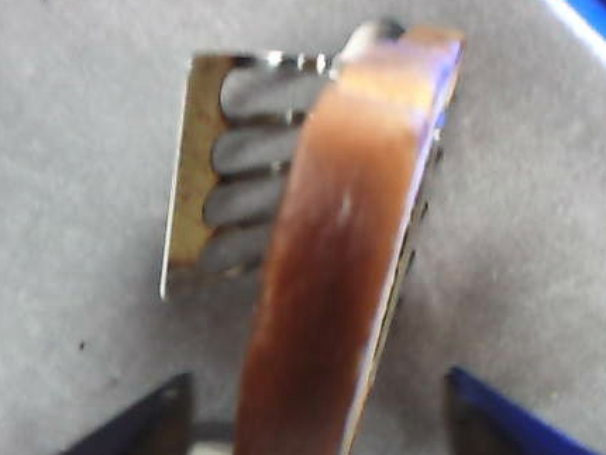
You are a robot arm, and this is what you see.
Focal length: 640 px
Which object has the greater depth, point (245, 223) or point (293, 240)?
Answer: point (245, 223)
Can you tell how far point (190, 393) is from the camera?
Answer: about 5.3 inches
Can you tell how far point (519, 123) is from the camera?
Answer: about 8.1 inches
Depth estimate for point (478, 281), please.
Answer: about 8.8 inches
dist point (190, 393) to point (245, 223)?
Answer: about 5.2 inches
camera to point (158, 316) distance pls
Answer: about 11.7 inches
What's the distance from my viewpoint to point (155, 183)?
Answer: about 11.0 inches
